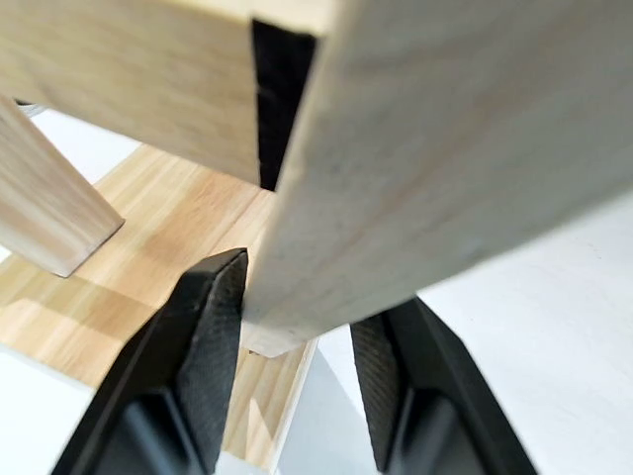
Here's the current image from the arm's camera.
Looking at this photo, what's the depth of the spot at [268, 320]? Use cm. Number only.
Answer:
8.4
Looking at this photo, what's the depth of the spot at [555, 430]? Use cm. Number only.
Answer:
14.3
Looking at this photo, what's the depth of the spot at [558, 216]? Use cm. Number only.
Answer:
3.5
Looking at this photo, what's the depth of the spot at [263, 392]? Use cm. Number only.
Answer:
13.5
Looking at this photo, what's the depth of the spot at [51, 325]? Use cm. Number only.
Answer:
14.5
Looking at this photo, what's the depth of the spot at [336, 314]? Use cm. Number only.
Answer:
6.8
